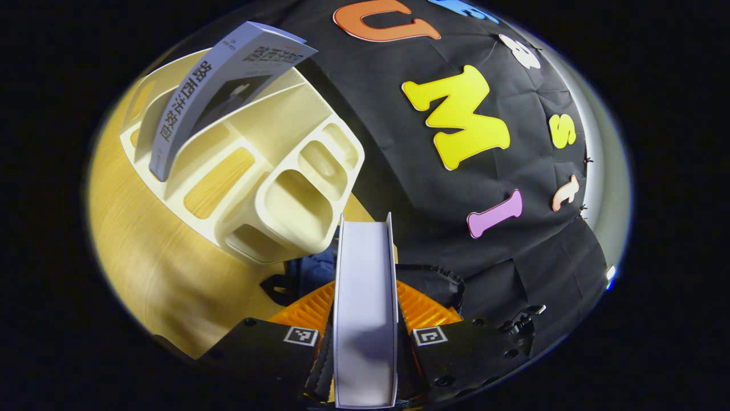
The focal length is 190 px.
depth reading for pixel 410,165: 54.4 centimetres
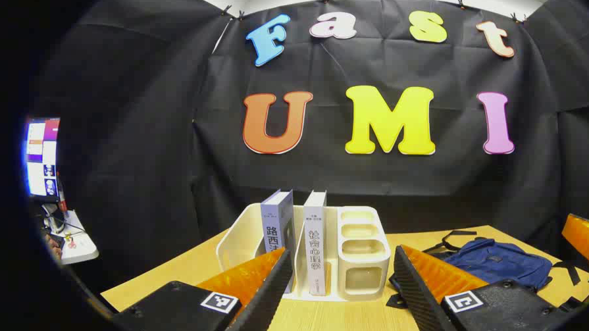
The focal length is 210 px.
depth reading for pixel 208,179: 91.3 centimetres
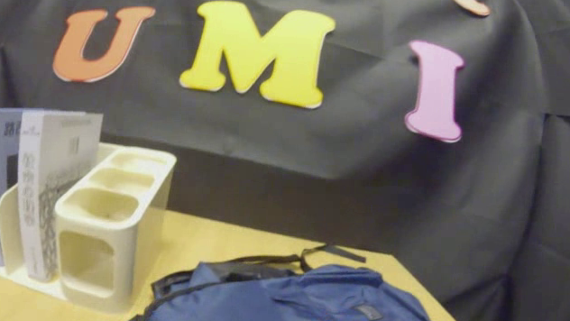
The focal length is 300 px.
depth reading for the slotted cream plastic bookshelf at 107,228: 25.1 centimetres
